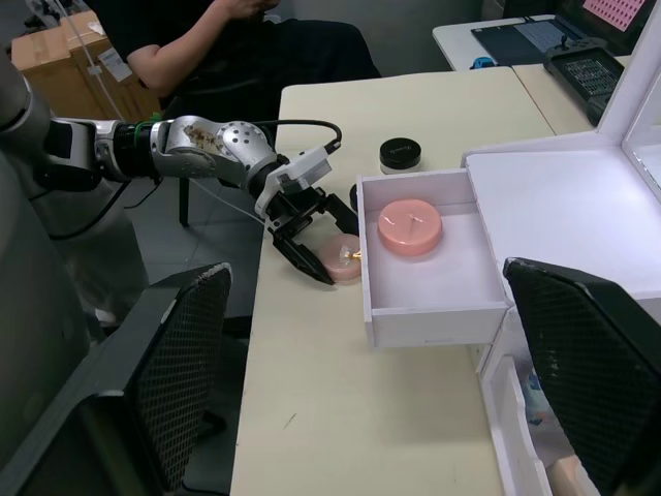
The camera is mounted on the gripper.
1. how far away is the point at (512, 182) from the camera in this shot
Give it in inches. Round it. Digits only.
13
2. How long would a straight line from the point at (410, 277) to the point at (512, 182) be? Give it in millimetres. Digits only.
112
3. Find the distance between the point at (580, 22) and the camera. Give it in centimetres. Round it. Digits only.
108
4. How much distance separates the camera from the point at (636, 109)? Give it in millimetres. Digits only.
310
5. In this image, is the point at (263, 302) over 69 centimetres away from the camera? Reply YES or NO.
NO.
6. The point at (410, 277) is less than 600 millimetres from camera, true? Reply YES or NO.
YES.
